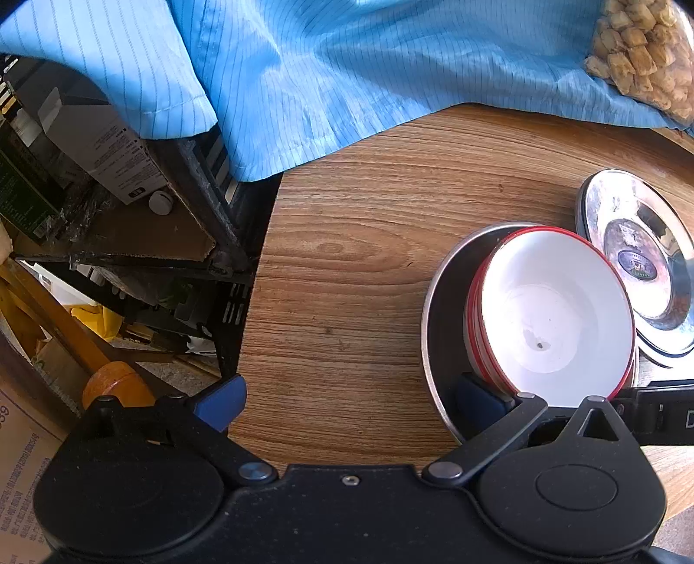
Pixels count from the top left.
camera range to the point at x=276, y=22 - 15 cm
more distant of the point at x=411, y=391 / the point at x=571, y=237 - the point at x=411, y=391
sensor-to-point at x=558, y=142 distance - 24 cm
